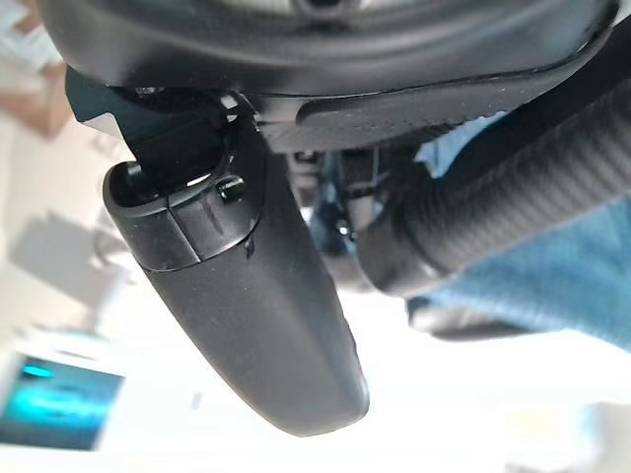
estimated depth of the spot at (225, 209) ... 63 mm
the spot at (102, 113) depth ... 60 mm
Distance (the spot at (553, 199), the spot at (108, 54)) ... 146 mm
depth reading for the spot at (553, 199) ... 117 mm
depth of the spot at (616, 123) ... 94 mm
